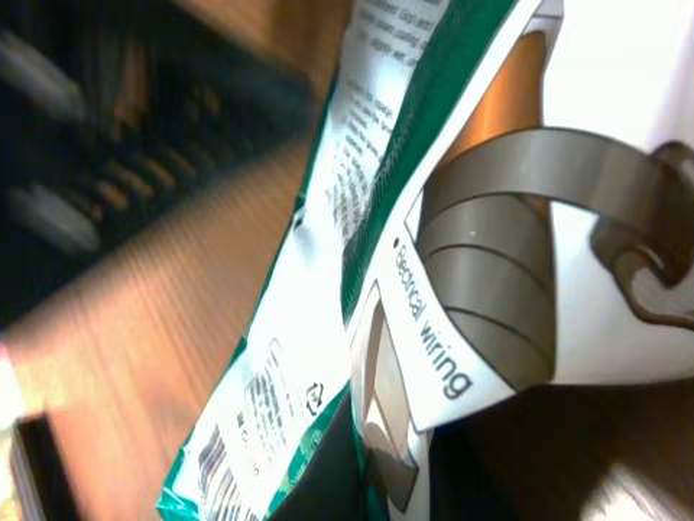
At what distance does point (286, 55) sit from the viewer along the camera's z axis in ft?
0.473

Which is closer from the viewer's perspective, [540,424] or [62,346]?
[540,424]

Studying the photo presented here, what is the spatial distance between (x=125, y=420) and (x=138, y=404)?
24 millimetres

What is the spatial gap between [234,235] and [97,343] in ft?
0.559

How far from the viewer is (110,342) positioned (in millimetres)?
275

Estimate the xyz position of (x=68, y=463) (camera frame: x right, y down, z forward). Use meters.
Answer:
(-0.198, 0.145, 0.352)

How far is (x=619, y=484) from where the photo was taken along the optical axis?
82mm

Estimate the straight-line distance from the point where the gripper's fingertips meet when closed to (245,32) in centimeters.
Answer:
13.4

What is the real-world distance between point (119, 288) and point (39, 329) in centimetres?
18.3

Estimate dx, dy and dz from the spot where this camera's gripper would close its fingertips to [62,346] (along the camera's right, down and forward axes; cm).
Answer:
(-20.6, 2.6, 25.1)

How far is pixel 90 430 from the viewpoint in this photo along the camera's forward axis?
1.019 ft

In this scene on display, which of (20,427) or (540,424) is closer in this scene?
(540,424)

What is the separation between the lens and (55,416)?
369 mm

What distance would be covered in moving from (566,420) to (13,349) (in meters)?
0.520

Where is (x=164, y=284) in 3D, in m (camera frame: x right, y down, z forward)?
(-0.081, 0.011, 0.218)

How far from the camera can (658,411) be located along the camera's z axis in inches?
3.01

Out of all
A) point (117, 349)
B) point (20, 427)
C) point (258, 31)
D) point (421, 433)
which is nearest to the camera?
point (421, 433)

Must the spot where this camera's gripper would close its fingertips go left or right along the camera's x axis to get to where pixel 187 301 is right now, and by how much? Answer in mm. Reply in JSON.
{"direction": "left", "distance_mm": 74}

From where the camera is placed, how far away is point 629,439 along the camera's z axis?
0.263ft

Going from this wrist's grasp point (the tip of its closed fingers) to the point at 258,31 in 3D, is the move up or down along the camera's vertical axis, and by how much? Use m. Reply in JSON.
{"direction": "up", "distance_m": 0.109}

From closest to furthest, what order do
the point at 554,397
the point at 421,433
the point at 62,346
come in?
1. the point at 421,433
2. the point at 554,397
3. the point at 62,346

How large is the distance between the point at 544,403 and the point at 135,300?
0.211 m

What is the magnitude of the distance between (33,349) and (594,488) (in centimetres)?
44.1

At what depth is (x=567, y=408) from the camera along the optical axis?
88 millimetres

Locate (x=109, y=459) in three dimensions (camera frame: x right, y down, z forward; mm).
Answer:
(-139, 118, 289)

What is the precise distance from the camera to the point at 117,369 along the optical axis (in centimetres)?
26.7
